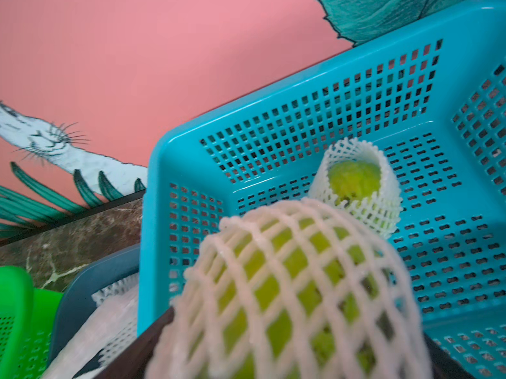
Q1. Find how much the teal basket at x=467, y=92 is above or below the end effector axis, per the wrist camera. Use inches. Roughly is fine. Write numbers in words.
A1. Up by three inches.

Q2. My fingers vs the teal basket at x=467, y=92: how far apart, left to right? Use inches. Roughly is fine. Write numbers in words.
A2. Right by seven inches.

Q3. Euclidean distance, fingertips → the fruit at x=353, y=176? Use inches. Roughly is fine. Write numbers in words.
A3. Five inches.

Q4. Is the green basket at x=24, y=313 to the gripper's left or to its right?
A4. Left.

Q5. Tell me the along-axis distance from the gripper's tips to the teal basket at x=467, y=92. Use inches. Roughly is fine. Write numbers in words.
A5. Seven inches.

Q6. Quick check: fingertips to the green basket at x=24, y=313, along the approach axis, how far? Use inches. Roughly is fine. Write numbers in words.
A6. Three inches.

